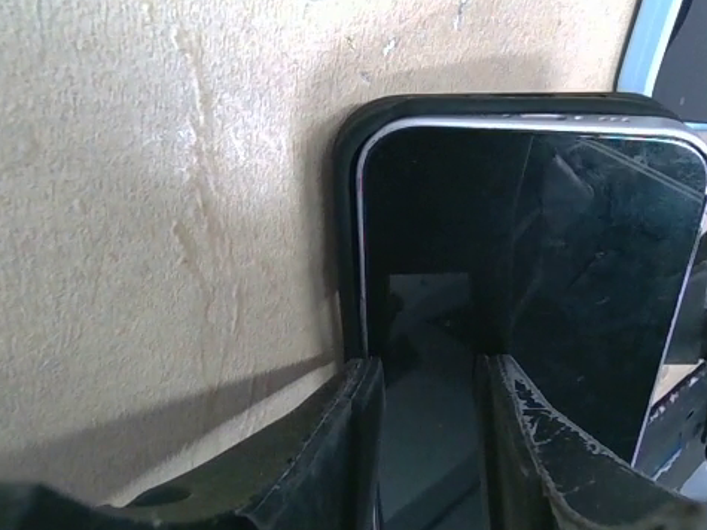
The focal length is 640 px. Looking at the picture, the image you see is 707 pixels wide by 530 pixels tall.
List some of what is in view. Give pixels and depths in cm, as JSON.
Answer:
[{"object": "light blue phone case", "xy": [658, 23], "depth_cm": 17.4}, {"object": "black case", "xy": [347, 195], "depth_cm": 12.9}, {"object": "screen", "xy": [524, 227], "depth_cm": 13.5}]

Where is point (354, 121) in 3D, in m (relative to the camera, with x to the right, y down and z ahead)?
(0.001, -0.028, 0.127)

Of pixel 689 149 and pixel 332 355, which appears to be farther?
pixel 332 355

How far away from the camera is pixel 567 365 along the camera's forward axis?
0.156 meters

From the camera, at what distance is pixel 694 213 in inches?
5.42

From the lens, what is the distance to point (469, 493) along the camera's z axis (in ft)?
0.566

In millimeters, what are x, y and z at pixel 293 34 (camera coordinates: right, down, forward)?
(-10, -41, 116)

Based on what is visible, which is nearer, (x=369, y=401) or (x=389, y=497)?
(x=369, y=401)

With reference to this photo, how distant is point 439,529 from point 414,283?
81mm

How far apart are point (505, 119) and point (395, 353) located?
5.8 cm

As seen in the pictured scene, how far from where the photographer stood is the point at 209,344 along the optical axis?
133 millimetres

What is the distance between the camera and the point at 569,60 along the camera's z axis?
0.558 feet

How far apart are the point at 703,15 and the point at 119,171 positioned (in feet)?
0.573

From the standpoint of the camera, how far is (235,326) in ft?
0.445

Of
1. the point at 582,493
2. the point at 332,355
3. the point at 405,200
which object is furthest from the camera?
the point at 332,355

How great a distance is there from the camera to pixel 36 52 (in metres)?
0.095

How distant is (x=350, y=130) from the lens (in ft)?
0.412

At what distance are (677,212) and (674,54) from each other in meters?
0.073
